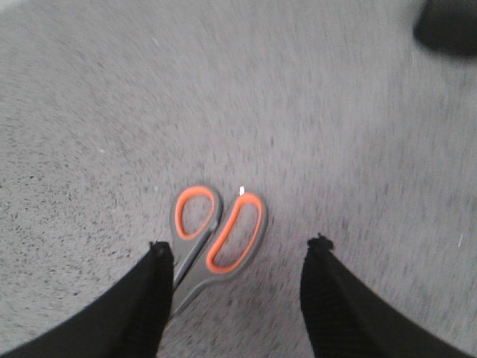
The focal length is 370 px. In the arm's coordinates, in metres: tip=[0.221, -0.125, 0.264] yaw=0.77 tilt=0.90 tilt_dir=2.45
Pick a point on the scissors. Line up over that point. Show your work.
Scissors: pixel (196, 270)
Going straight down, the gripper lands at: (260, 332)
Gap right in the picture: about -0.044 m
Gap up in the picture: about 0.039 m
Picture right, in the arm's axes = (cos(yaw), sin(yaw)) = (cos(0.77), sin(0.77)) = (0.718, 0.696)
Picture up, in the arm's axes = (-sin(yaw), cos(yaw)) = (-0.696, 0.718)
Move = gap right * picture right + gap up * picture up = -0.044 * (0.718, 0.696) + 0.039 * (-0.696, 0.718) = (-0.059, -0.003) m
Target = tip + move = (0.221, -0.125) + (-0.059, -0.003) = (0.162, -0.128) m
Length of the move = sqrt((-0.059)^2 + (-0.003)^2) = 0.059 m
Already lined up (within 0.02 m)? 0.059 >= 0.02, so no
